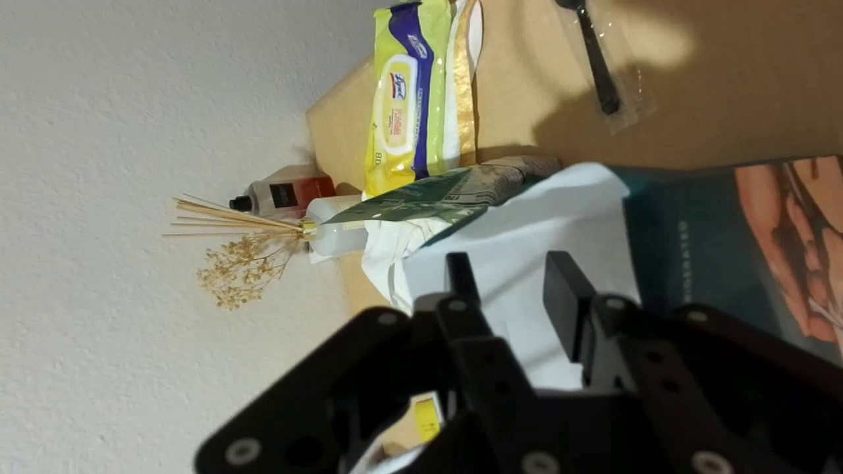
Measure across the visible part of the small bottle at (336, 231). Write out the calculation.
Physical size ≈ 7.7 cm
Opposite edges: (332, 197), (339, 255)
Size in the image = √((339 − 332)² + (255 − 197)²) = 58 px
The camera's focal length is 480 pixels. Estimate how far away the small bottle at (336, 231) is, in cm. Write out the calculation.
Depth = focal length × physical size ÷ size in the image = 480 × 7.7 ÷ 58 = 63.7 cm
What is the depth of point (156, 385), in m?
0.58
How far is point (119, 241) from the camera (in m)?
0.59
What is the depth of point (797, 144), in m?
0.31
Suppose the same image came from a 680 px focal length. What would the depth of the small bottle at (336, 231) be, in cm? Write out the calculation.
Depth = focal length × physical size ÷ size in the image = 680 × 7.7 ÷ 58 = 90.3 cm
